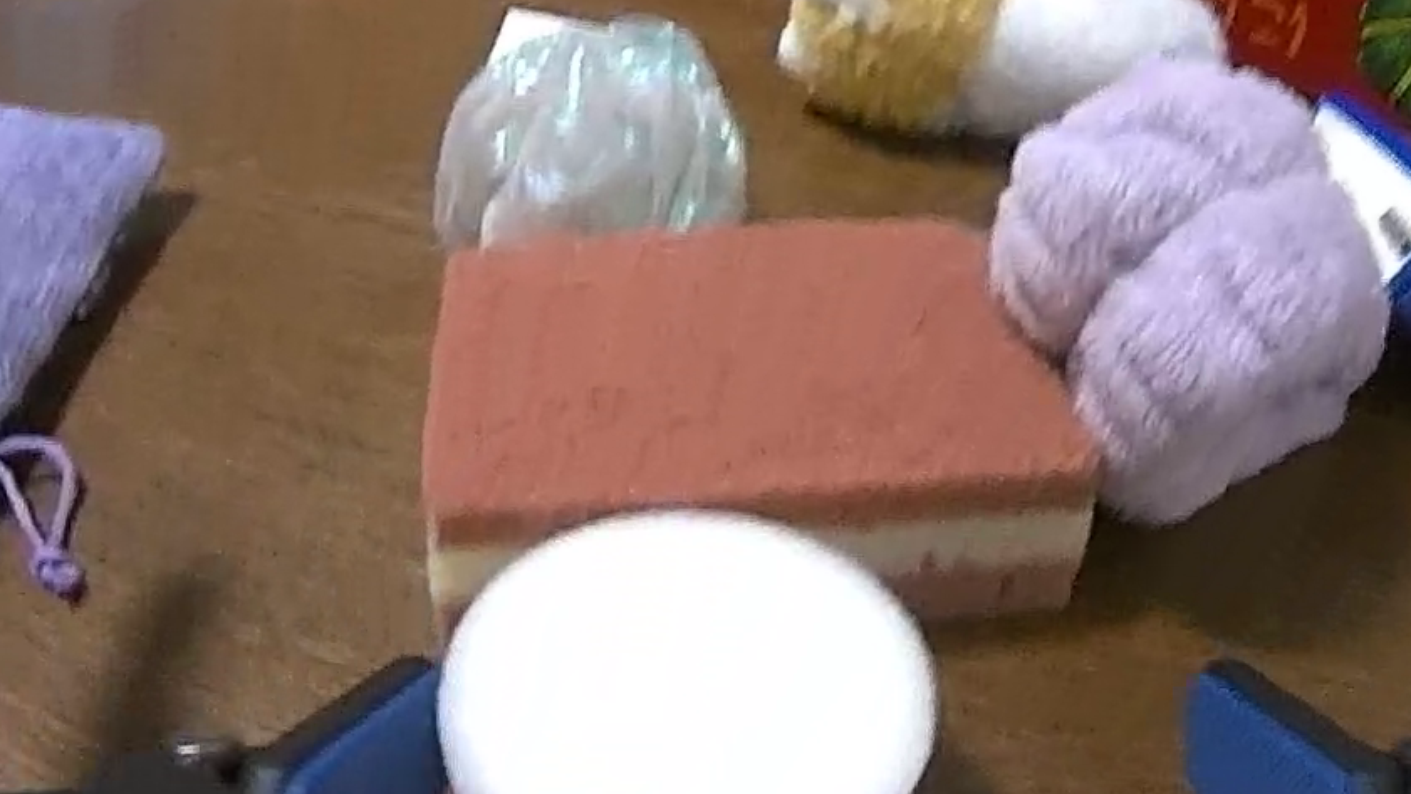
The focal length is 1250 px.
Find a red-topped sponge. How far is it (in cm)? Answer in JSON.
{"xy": [742, 386], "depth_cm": 18.5}
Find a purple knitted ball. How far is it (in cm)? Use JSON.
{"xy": [1187, 286], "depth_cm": 16.4}
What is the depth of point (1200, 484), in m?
0.181
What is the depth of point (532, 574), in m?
0.130
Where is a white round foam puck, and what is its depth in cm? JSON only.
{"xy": [683, 756], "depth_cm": 11.5}
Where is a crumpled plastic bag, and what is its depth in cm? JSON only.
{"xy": [591, 151], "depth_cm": 22.6}
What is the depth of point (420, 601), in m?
0.187
